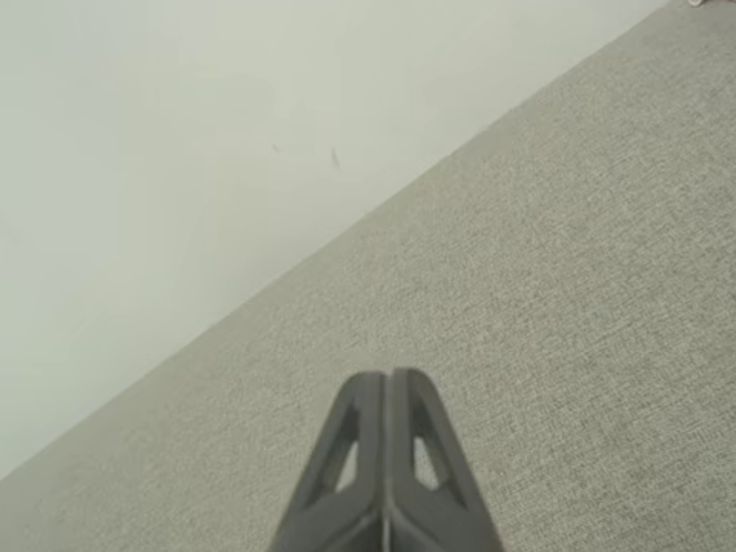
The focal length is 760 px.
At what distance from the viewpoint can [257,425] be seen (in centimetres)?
36.0

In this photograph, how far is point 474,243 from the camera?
1.183 feet

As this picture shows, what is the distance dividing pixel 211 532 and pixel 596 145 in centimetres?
24.7

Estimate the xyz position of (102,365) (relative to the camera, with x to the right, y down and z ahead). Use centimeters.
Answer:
(-26.9, 9.2, 77.6)

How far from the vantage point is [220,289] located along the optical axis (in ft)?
2.40

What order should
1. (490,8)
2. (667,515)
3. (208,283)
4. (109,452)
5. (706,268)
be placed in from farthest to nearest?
1. (208,283)
2. (490,8)
3. (109,452)
4. (706,268)
5. (667,515)

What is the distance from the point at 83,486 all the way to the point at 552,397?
0.32 m

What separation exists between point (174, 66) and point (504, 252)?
0.40 metres

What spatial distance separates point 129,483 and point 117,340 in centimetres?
37.6

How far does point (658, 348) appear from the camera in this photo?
236 mm

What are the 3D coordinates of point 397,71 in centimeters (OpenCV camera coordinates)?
(2.4, -16.2, 63.2)

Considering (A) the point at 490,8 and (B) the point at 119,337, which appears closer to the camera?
(A) the point at 490,8

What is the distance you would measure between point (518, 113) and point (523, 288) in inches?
7.60

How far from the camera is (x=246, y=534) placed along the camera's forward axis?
0.30 m

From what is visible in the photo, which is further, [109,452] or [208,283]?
[208,283]

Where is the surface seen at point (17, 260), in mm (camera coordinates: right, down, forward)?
(-323, -12, 723)

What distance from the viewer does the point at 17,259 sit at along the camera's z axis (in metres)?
0.72

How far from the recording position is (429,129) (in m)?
0.65

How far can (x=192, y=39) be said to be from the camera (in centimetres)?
62.7

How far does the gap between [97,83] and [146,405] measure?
297 millimetres

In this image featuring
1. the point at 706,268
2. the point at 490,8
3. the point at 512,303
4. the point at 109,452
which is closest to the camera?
the point at 706,268

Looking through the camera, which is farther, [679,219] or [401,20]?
[401,20]

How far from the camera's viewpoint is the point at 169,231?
704 mm
